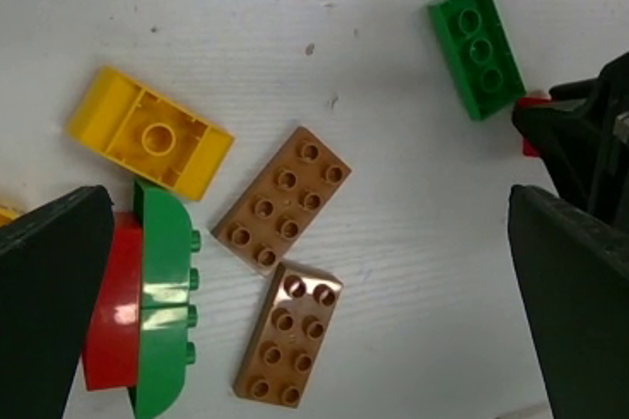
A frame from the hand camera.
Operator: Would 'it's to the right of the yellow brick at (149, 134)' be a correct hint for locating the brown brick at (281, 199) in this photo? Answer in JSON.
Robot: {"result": "yes"}
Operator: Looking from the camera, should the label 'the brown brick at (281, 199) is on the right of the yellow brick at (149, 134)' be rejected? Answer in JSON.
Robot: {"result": "no"}
